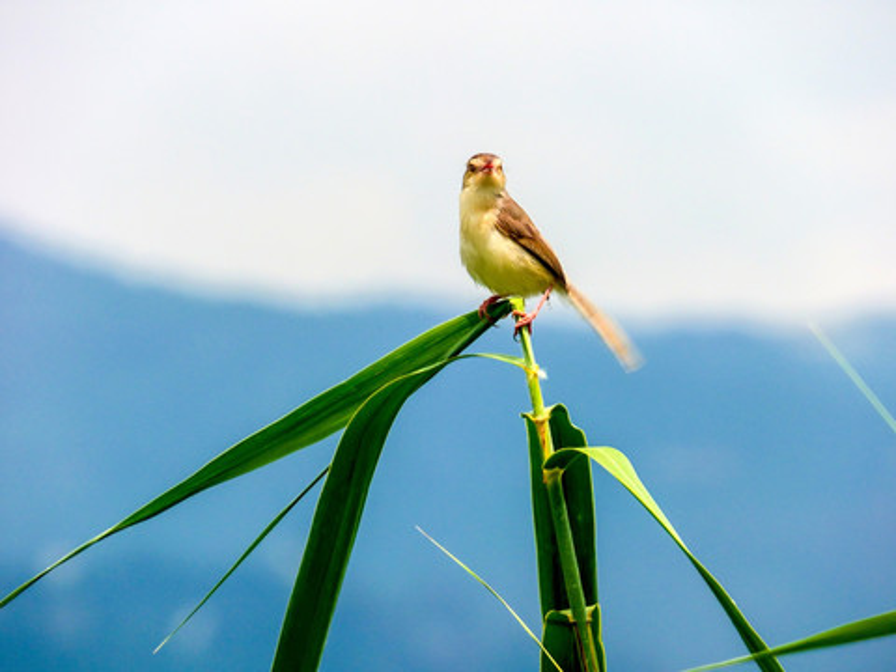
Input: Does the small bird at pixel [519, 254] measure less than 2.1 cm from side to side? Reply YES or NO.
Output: NO.
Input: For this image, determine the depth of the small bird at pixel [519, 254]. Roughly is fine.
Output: Around 57 cm.
